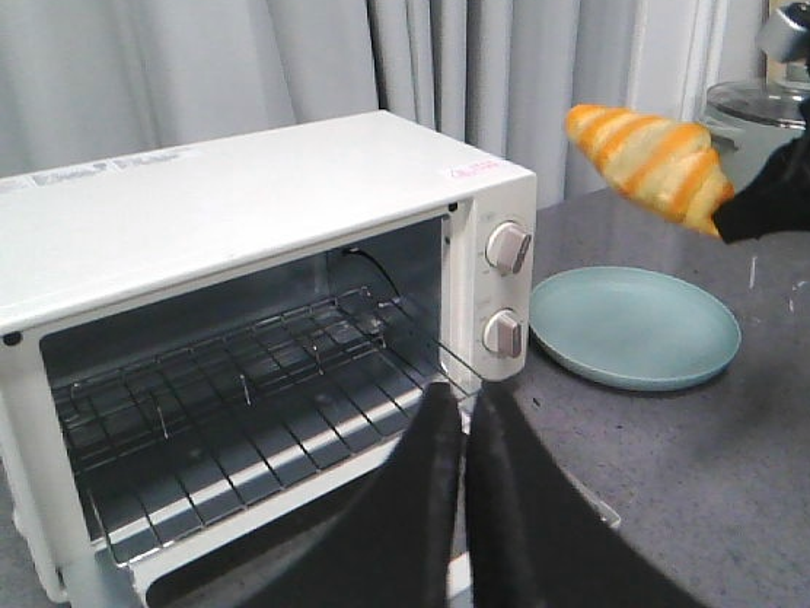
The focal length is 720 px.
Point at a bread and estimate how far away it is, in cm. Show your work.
Pixel: (649, 165)
Edges: (634, 202), (662, 116)
Size in the image = sqrt((662 - 634)^2 + (202 - 116)^2) = 90 px
Physical size ≈ 5.9 cm
Depth = focal length * physical size / size in the image = 720 * 5.9 / 90 = 47.2 cm
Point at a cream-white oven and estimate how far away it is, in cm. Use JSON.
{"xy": [262, 222], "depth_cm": 42.9}
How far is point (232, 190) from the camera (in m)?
0.47
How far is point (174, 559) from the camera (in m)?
0.41
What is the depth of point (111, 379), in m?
0.53
